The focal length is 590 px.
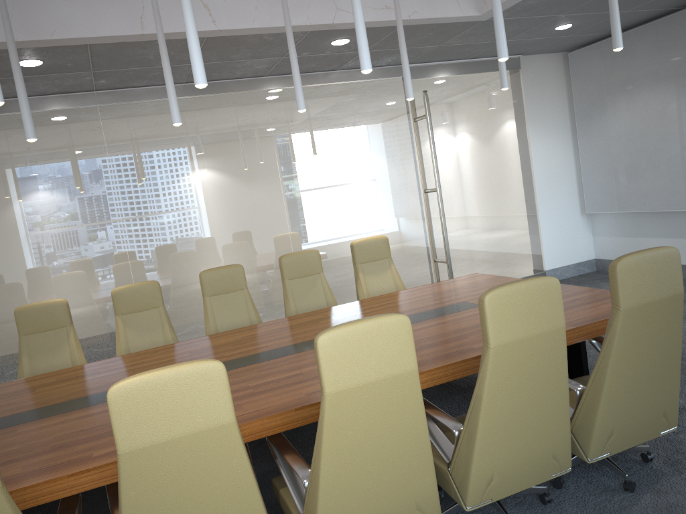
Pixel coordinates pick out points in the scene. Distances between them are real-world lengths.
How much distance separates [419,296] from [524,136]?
4.78 metres

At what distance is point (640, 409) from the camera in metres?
3.27

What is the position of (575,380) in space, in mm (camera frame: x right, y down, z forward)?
(1555, 825, 3967)

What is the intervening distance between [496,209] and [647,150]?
2146 millimetres

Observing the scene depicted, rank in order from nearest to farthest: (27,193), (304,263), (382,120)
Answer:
(304,263)
(27,193)
(382,120)

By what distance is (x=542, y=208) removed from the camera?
30.3 feet

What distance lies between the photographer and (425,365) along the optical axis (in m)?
3.38

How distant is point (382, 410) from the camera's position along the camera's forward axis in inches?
101

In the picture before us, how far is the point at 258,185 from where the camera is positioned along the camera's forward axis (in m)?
7.57

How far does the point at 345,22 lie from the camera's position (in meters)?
5.60

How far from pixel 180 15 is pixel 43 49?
1.18m

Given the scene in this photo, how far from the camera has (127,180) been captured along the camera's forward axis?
701 centimetres

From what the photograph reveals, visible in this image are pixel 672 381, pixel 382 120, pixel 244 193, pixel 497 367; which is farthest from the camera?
pixel 382 120

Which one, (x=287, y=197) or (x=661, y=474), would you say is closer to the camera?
(x=661, y=474)

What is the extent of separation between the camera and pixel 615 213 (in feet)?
29.8

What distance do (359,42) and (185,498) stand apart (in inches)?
104

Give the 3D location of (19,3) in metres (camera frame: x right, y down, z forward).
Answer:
(-2.52, -1.98, 4.64)

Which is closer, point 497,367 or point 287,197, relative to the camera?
point 497,367

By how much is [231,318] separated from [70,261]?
7.98ft

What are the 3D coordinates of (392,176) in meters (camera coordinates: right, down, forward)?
(0.68, -1.12, 8.24)

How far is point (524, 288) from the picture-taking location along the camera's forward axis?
2749 millimetres

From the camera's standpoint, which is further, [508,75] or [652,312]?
[508,75]

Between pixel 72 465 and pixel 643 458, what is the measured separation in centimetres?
326
